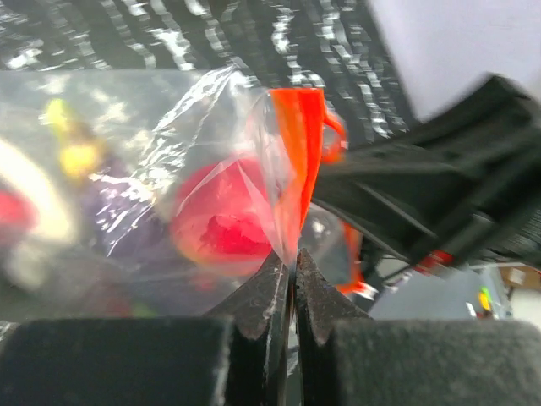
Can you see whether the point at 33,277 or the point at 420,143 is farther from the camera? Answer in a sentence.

The point at 33,277, it's more distant.

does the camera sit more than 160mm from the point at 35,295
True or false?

True.

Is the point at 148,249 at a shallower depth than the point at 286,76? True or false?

True.

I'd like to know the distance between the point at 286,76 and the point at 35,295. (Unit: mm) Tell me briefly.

372mm or so.

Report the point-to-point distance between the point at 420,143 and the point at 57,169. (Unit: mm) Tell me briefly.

approx 291mm

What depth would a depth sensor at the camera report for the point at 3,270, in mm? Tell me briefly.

Looks like 297mm.

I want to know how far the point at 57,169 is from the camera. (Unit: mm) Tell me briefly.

Looks like 320mm.

